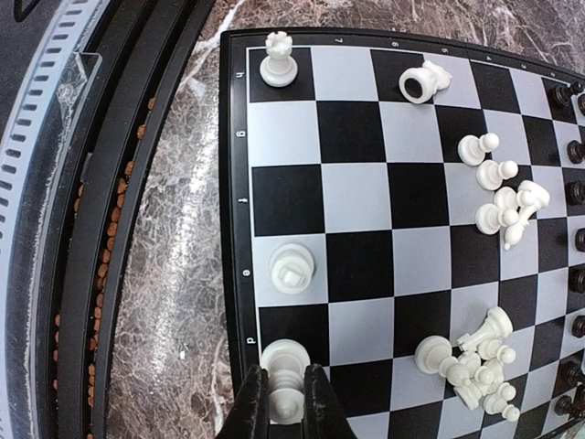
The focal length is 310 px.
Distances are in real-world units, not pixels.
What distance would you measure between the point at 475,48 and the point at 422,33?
3.6 centimetres

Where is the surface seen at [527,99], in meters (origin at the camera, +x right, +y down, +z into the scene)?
(0.153, -0.076, 0.145)

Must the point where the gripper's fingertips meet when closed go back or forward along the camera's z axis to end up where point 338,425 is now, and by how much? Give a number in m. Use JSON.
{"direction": "back", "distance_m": 0.034}

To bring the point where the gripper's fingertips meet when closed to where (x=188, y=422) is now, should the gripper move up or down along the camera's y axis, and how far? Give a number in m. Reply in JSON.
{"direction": "down", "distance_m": 0.065}

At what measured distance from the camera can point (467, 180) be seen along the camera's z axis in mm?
141

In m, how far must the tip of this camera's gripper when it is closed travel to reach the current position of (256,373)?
0.018

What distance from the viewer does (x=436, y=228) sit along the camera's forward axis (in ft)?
0.458

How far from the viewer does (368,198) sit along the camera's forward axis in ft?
0.459

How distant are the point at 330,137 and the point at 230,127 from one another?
4.7 cm

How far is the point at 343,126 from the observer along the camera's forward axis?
0.141 m

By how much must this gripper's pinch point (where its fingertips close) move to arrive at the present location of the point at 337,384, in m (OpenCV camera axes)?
(0.026, 0.027, 0.042)

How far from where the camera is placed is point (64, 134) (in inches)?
6.00

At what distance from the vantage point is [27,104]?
0.153 metres

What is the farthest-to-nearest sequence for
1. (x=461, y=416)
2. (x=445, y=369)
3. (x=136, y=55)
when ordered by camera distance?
(x=136, y=55) > (x=461, y=416) > (x=445, y=369)

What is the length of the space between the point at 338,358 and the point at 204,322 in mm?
70

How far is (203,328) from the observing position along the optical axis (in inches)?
6.00

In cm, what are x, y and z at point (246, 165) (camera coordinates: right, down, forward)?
(-1.7, -2.5, 14.0)

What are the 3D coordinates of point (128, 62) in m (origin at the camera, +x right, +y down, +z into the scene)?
(-0.095, -0.096, 0.158)

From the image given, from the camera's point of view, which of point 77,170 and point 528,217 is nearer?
point 528,217

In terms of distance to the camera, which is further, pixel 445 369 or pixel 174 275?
pixel 174 275

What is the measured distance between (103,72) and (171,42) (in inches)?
1.82

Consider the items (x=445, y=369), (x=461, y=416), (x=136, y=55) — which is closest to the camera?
(x=445, y=369)

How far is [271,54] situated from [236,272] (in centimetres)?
9.6

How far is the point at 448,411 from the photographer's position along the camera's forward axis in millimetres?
135

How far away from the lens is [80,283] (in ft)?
0.500

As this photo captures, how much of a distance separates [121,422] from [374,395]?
151mm
